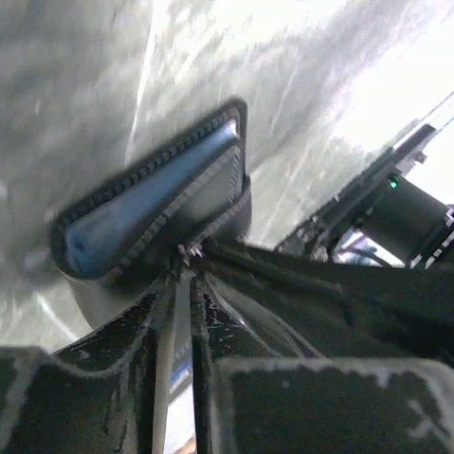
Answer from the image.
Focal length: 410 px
The black bifold card holder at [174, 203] lies ahead of the gripper tips, along the gripper axis, by 1cm.
